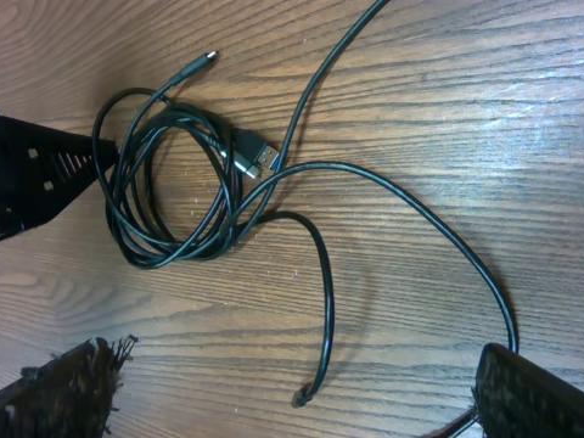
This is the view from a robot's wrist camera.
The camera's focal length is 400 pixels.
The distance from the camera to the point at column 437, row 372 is 221 mm.
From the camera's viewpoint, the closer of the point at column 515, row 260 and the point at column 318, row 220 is the point at column 515, row 260.
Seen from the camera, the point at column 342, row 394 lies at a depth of 254 mm.
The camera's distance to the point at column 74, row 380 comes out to 76 mm.
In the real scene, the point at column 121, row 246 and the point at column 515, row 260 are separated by 284 mm, point to point.
